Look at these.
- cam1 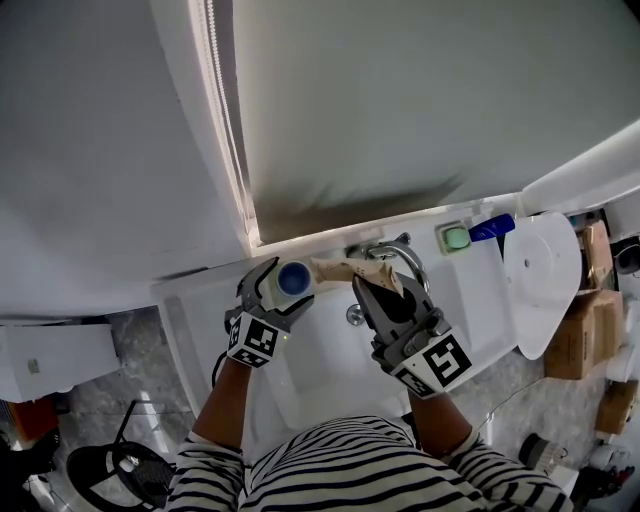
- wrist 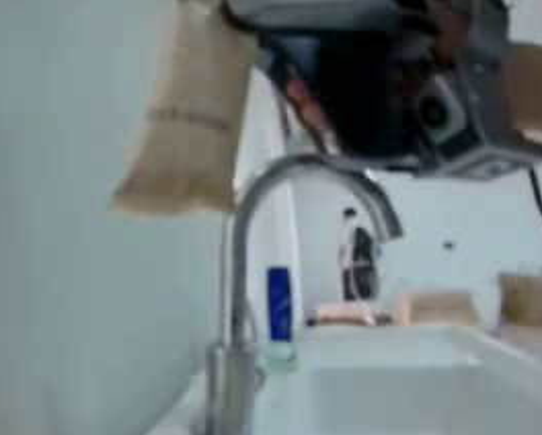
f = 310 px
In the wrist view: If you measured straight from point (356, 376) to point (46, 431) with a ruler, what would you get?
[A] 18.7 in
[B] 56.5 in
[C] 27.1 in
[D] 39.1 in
[A] 18.7 in
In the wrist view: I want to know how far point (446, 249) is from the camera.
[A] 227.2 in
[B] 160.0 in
[B] 160.0 in
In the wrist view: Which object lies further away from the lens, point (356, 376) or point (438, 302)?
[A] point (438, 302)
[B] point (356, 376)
[A] point (438, 302)
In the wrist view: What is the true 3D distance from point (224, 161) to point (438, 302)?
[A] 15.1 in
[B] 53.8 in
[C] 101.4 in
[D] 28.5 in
[C] 101.4 in
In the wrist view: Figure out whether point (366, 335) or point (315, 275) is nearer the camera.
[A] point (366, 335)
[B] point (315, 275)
[A] point (366, 335)
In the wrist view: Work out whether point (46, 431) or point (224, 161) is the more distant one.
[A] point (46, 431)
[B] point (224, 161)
[A] point (46, 431)
